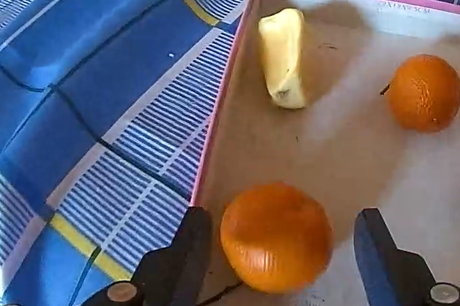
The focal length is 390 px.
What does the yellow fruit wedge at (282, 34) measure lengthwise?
~5.0 centimetres.
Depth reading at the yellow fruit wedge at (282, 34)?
~19.2 centimetres.
